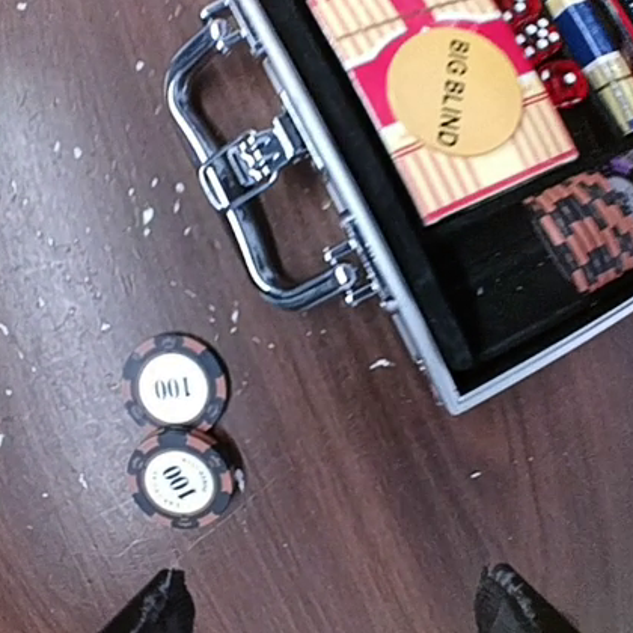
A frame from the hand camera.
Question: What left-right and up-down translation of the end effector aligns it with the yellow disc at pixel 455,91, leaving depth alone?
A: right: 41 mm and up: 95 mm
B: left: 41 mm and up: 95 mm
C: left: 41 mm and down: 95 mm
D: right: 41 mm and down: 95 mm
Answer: A

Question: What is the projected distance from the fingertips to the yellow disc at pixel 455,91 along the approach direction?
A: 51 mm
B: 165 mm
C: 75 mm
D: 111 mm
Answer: D

